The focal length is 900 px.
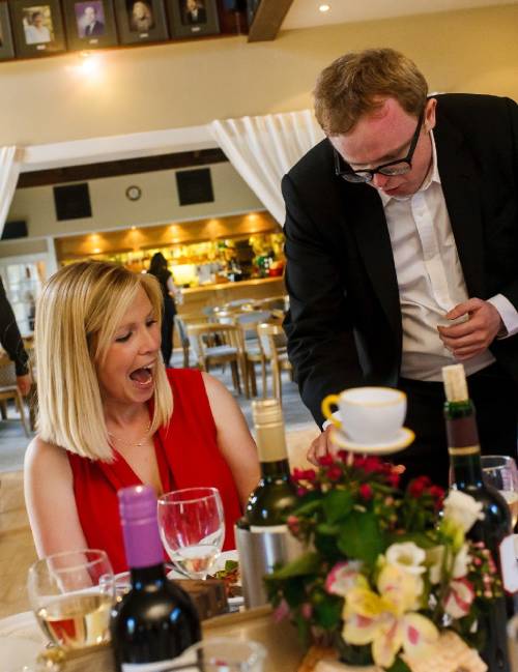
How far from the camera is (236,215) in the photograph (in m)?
17.7

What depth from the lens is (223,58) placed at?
7.32 meters

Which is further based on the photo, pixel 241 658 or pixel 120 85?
pixel 120 85

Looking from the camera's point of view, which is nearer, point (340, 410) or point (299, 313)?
point (340, 410)

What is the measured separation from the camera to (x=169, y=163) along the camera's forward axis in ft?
54.1

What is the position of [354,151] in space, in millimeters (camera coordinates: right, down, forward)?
(197, -378, 1854)

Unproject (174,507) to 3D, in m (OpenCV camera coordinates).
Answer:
(-0.12, 0.25, 1.33)

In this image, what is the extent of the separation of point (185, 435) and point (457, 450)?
1.21 meters

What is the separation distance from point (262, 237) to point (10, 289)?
498 centimetres

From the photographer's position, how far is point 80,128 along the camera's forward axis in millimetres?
7262

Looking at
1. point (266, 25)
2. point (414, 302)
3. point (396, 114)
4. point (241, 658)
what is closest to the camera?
point (241, 658)

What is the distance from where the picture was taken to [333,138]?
6.15ft

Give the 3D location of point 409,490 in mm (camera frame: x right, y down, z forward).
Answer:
(147, 150, 880)

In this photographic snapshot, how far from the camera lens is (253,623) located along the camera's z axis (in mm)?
1004

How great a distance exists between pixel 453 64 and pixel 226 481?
6173 millimetres

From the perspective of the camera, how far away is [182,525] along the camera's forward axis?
133 centimetres

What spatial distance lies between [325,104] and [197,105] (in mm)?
5708

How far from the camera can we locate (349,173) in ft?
6.31

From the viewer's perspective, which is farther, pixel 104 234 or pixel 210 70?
pixel 104 234

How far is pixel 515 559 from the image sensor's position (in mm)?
1117

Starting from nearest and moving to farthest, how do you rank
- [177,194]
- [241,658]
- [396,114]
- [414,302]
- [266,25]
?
[241,658]
[396,114]
[414,302]
[266,25]
[177,194]

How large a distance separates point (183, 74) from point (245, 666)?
22.9 feet

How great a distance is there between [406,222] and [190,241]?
51.9 ft
